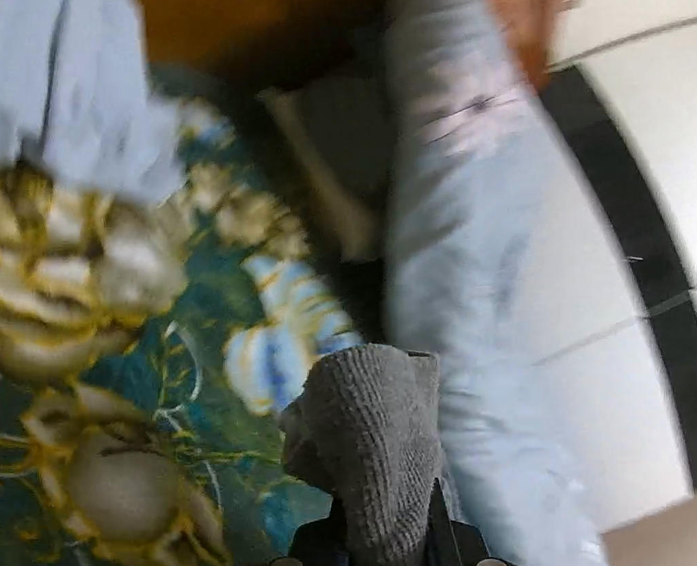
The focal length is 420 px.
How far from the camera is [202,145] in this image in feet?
1.20

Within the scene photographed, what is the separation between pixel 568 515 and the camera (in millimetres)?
662

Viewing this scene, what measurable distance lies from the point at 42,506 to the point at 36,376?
0.06 m

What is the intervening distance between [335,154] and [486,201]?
178 mm

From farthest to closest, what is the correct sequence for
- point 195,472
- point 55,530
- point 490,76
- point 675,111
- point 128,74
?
1. point 675,111
2. point 490,76
3. point 128,74
4. point 195,472
5. point 55,530

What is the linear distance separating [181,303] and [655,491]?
2.20m

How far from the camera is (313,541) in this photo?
0.265 ft

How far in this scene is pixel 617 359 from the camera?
1475mm

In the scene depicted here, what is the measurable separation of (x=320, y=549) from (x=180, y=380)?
0.580ft

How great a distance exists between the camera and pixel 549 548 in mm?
492

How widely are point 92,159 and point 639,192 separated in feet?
5.74

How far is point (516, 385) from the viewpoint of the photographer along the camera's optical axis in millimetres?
696

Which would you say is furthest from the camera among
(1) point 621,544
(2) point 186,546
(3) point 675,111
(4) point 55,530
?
(1) point 621,544

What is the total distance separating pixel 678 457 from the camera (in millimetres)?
1399

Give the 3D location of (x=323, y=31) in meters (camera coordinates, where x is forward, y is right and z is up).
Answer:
(0.462, -0.037, 0.322)

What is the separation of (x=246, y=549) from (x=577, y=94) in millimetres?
1792

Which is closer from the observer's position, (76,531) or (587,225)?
(76,531)

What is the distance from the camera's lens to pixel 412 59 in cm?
38.4

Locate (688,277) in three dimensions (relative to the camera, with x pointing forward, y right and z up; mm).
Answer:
(1325, 1384, 109)

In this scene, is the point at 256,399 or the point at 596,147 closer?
the point at 256,399

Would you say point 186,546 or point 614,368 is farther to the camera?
point 614,368

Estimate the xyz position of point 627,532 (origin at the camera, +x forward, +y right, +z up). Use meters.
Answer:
(2.507, 2.389, -1.998)

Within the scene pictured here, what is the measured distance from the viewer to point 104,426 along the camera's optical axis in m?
0.17
